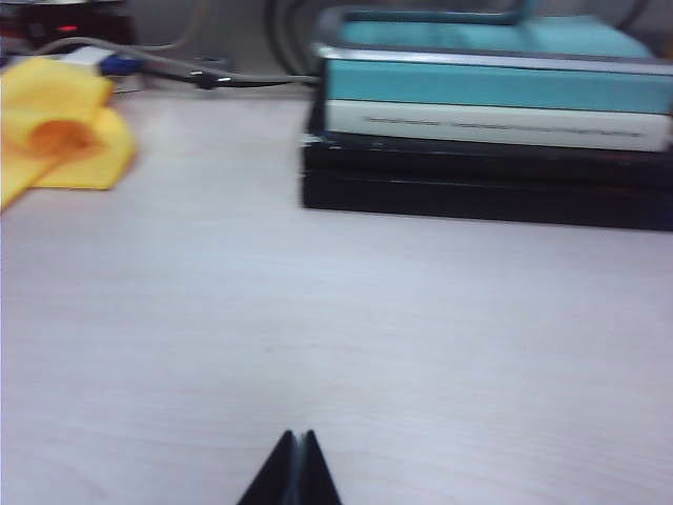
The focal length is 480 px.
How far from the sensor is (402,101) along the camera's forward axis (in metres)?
0.356

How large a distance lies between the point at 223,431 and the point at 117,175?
10.32 inches

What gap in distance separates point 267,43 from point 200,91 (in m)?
0.095

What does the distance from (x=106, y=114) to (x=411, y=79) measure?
283 millimetres

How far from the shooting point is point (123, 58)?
21.16 inches

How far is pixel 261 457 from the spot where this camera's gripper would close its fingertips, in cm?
12.8

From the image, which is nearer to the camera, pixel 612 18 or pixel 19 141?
pixel 19 141

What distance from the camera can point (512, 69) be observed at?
347 mm

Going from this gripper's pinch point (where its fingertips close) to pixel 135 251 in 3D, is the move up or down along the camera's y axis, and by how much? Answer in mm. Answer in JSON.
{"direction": "up", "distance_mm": 36}

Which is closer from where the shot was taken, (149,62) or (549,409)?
(549,409)

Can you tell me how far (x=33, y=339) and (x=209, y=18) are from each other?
0.425 m

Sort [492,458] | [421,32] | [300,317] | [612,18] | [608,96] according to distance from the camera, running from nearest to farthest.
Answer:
[492,458], [300,317], [608,96], [421,32], [612,18]

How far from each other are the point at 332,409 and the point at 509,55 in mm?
281

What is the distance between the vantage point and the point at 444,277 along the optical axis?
1.017ft

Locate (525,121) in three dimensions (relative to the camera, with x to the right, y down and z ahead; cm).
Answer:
(13.5, -9.5, 35.4)

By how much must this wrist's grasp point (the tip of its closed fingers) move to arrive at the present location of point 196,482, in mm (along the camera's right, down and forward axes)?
(-52, 59, 104)

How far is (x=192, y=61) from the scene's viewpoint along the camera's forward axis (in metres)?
0.564

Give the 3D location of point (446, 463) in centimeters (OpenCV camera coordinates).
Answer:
(4.5, 9.3, 21.0)

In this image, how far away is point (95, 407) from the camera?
0.743 feet

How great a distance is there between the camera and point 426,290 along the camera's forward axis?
0.982 ft

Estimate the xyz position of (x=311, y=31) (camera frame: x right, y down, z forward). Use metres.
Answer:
(-0.034, -0.245, 0.534)

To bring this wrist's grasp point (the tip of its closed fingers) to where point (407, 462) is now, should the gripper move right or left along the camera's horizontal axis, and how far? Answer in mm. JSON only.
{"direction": "right", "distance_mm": 37}

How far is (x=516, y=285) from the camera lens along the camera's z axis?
1.003ft

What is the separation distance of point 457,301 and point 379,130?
0.147m

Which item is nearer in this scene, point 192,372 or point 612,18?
point 192,372

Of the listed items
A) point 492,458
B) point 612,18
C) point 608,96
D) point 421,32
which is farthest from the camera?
point 612,18

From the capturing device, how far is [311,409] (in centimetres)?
22.9
